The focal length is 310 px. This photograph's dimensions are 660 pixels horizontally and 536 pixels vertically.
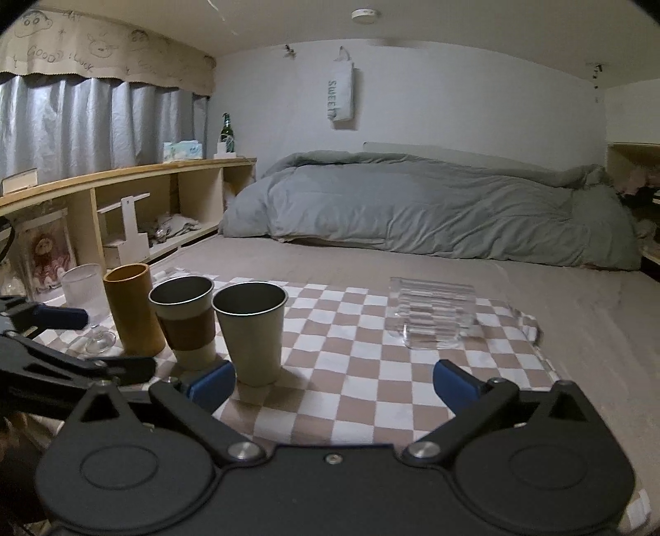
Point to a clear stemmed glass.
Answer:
[86, 303]

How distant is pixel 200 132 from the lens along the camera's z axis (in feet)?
4.706

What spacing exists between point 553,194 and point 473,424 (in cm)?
153.4

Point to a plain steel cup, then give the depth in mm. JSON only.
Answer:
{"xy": [251, 330], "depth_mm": 298}

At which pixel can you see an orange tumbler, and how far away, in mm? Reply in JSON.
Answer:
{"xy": [132, 309], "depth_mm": 335}

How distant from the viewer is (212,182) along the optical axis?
1.226 m

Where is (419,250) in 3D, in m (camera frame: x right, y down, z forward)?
(0.305, -0.131, 1.100)

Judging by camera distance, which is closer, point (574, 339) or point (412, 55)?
point (574, 339)

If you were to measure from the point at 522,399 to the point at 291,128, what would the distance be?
5.255ft

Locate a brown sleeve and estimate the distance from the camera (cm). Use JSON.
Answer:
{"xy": [183, 322], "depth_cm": 31.7}

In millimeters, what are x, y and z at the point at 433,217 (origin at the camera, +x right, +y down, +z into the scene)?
(363, -260, 1098)

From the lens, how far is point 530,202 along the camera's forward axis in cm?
109.5

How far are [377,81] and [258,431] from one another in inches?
59.94

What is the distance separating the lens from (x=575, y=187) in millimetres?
1178

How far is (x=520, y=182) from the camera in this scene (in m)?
1.165

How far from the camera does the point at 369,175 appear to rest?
1.236 m

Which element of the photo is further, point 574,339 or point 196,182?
point 196,182

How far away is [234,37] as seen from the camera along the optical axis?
1075 mm

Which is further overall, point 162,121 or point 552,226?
point 162,121

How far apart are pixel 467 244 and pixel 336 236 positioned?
49.6 cm

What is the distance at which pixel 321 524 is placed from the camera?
0.038 m
